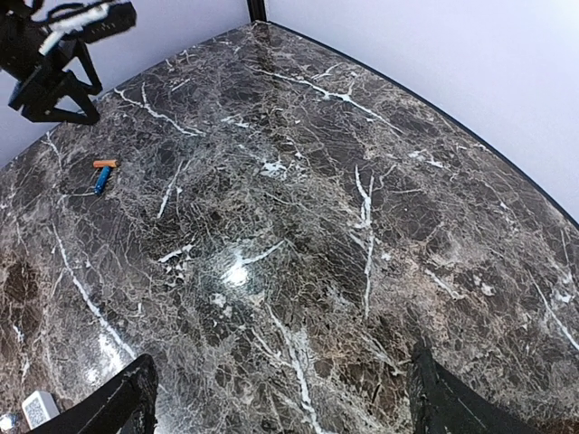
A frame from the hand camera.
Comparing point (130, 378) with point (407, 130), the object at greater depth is point (407, 130).
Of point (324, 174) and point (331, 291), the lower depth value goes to point (331, 291).
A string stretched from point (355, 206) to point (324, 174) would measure 0.053 metres.
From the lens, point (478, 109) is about 0.355 metres away.
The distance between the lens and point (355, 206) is 0.312 metres.
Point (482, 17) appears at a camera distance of 0.267 metres.
